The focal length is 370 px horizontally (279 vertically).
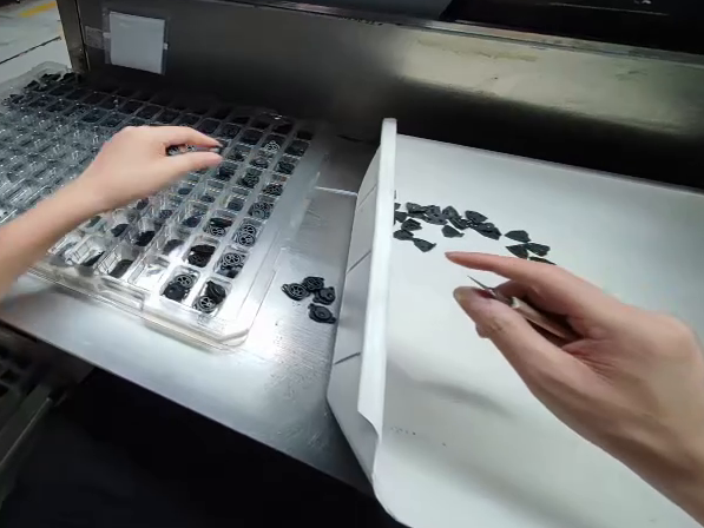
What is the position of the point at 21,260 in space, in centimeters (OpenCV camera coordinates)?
(-24.9, 1.0, 23.0)

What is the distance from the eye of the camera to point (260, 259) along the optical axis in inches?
15.80

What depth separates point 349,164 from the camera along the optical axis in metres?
0.547

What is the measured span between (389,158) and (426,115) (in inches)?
7.17

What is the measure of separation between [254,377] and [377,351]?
0.136 meters

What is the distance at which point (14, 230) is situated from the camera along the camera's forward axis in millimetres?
211

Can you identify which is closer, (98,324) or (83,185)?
(83,185)

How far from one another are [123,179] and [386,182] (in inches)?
10.04

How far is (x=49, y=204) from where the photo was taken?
22.8cm

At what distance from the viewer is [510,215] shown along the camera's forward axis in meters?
0.592

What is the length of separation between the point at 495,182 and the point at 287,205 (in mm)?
275

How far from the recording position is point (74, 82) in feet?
1.427

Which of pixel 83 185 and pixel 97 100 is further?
pixel 97 100

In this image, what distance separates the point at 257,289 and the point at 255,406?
0.422 feet

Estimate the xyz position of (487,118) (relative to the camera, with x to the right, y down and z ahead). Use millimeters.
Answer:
(163, -245, 561)

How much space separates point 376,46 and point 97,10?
0.405 m

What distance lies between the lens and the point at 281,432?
35.3cm

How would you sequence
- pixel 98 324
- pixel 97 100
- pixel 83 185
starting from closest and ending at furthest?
pixel 83 185 → pixel 98 324 → pixel 97 100

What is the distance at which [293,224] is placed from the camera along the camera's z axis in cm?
45.8

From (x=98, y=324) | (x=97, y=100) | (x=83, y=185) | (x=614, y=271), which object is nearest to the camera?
(x=83, y=185)

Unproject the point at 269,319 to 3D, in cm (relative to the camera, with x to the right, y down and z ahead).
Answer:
(-7.6, 7.6, 39.9)

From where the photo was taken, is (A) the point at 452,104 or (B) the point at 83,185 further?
(A) the point at 452,104

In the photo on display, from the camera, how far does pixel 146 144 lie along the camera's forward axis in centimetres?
25.7
